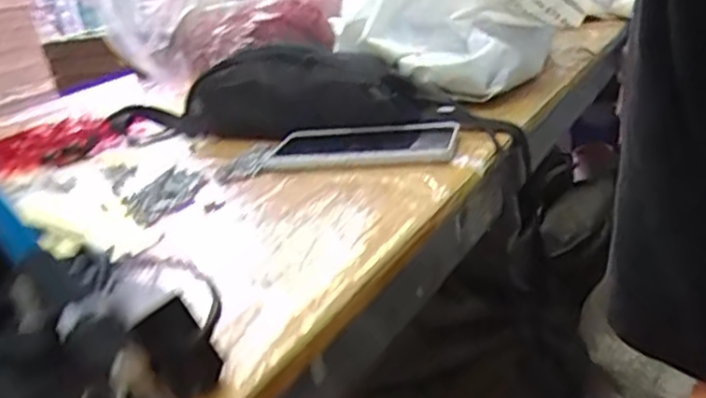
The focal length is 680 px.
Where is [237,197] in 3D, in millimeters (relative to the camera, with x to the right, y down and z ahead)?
(-96, -1, 571)

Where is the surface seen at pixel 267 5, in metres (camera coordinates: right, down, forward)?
(-0.119, -0.271, 0.956)

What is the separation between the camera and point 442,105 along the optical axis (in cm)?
69.6

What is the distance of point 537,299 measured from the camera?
993mm

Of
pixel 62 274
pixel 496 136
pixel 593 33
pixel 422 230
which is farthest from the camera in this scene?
pixel 593 33

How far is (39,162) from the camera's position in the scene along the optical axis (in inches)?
30.00

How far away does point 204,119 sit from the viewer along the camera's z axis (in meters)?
0.761

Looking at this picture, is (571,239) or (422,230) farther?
(571,239)

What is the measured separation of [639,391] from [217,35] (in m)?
0.672

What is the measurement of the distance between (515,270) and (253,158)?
489 mm

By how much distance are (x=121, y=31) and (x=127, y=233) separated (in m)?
0.785

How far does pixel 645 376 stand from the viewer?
704 mm

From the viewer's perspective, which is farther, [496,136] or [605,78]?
[605,78]

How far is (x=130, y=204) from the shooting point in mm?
587

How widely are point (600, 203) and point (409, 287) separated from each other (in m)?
0.637

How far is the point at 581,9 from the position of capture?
755mm

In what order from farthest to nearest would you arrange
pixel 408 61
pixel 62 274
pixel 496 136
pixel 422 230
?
pixel 408 61
pixel 496 136
pixel 422 230
pixel 62 274

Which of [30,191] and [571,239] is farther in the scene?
[571,239]

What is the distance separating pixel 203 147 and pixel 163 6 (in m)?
0.364

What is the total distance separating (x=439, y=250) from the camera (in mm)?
500

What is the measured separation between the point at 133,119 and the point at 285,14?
0.829 ft

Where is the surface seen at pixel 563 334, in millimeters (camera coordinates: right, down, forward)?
(306, 196, 993)

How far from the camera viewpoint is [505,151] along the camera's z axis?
0.613 metres
